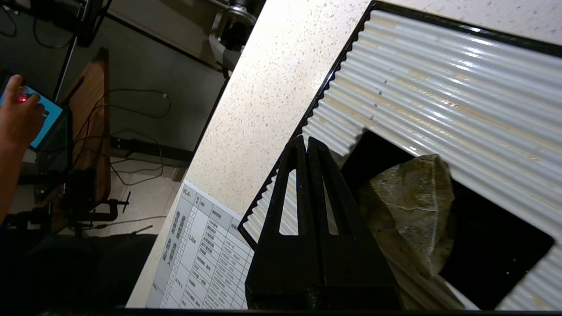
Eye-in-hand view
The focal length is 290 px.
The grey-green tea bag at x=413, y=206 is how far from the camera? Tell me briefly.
Estimated at 9.9 centimeters.
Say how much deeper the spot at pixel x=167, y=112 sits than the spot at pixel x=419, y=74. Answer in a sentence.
Depth difference is 154.3 centimeters.
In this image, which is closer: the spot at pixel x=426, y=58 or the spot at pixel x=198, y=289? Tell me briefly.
The spot at pixel x=426, y=58, it seems.
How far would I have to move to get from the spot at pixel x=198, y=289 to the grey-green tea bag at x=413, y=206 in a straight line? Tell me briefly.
Around 37.3 centimeters.
